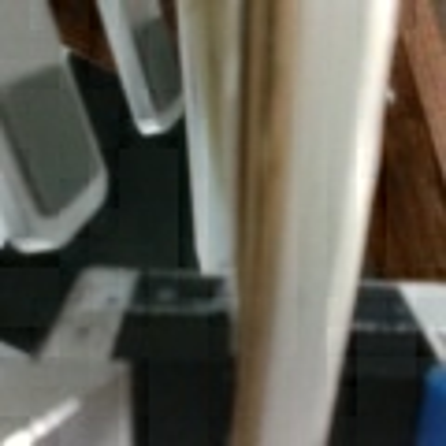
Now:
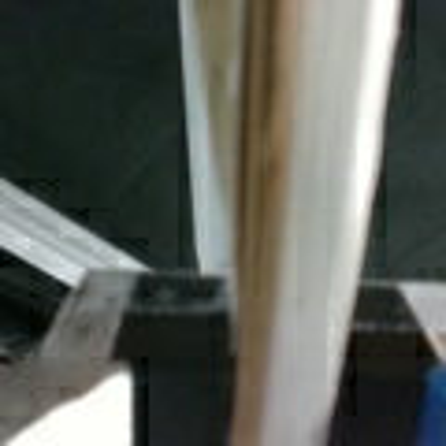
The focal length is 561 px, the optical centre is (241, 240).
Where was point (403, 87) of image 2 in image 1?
out of view
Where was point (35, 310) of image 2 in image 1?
out of view
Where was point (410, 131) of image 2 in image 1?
out of view
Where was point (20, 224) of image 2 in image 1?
out of view
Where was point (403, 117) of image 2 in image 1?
out of view
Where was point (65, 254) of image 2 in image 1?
out of view
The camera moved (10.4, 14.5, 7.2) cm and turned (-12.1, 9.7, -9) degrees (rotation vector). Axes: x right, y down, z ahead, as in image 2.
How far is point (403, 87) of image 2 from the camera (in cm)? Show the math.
Same point in image 1: out of view, so can't triangulate
Depth by eye ≈ 61.5 cm
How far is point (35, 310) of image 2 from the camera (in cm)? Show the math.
Same point in image 1: out of view, so can't triangulate
Depth by eye ≈ 77.8 cm
